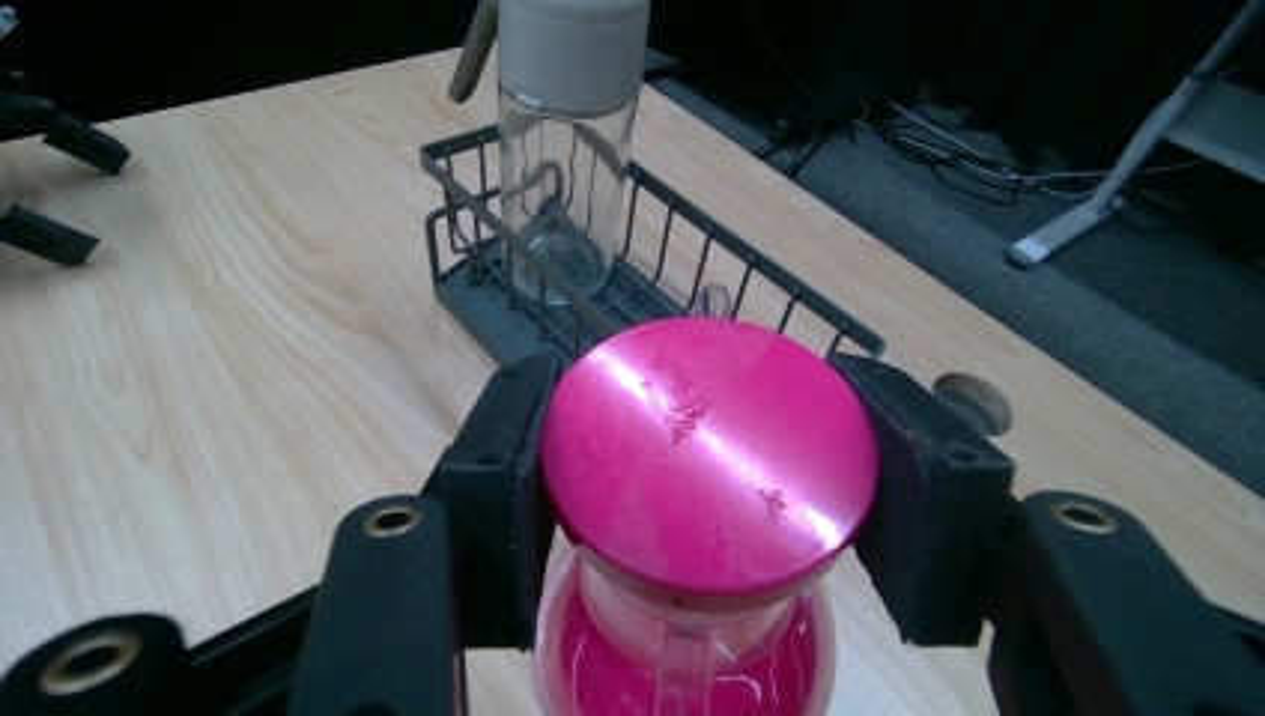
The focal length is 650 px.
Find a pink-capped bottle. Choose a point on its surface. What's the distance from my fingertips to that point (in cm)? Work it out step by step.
Where the fingertips would meet: at (682, 395), depth ≈ 11.2 cm
Pink-capped bottle: at (708, 454), depth ≈ 6.9 cm
Ahead = object depth - fingertip depth = 6.9 - 11.2 = -4.3 cm
Right of the fingertips ≈ -0.1 cm
Down from the fingertips ≈ 0.4 cm
Distance = √(ahead² + right² + down²) = √((-4.3)² + (-0.1)² + 0.4²) = 4.3 cm
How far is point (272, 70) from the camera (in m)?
0.989
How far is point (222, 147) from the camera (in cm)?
47.7
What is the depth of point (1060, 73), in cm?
175.3
